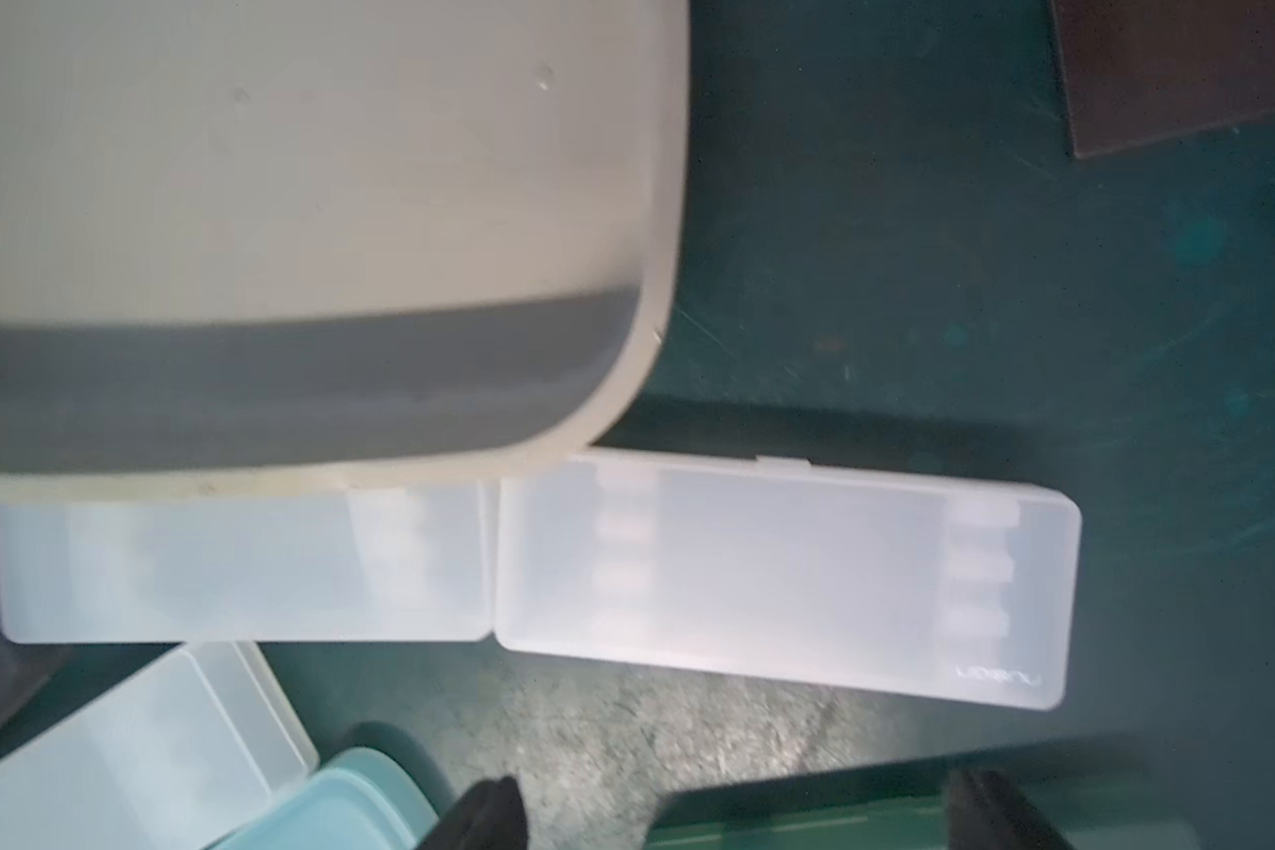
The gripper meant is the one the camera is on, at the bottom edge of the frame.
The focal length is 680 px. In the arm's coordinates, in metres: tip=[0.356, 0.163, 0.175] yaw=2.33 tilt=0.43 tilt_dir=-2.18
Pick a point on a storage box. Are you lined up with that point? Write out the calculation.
Storage box: at (785, 569)
Where the gripper would land: (772, 591)
Error right in the image ~ 0.004 m
Error up in the image ~ 0.007 m
Image right, in the arm's axes = (cos(yaw), sin(yaw)) = (cos(2.33), sin(2.33)) = (-0.688, 0.725)
Image up, in the arm's axes = (-sin(yaw), cos(yaw)) = (-0.725, -0.688)
Move = error right * image right + error up * image up = 0.004 * (-0.688, 0.725) + 0.007 * (-0.725, -0.688) = (-0.008, -0.002) m
New position = tip + move = (0.356, 0.163) + (-0.008, -0.002) = (0.348, 0.161) m
Length of the move = sqrt((-0.008)**2 + (-0.002)**2) = 0.008 m
Lined up (within 0.02 m)? 0.008 < 0.02, so yes
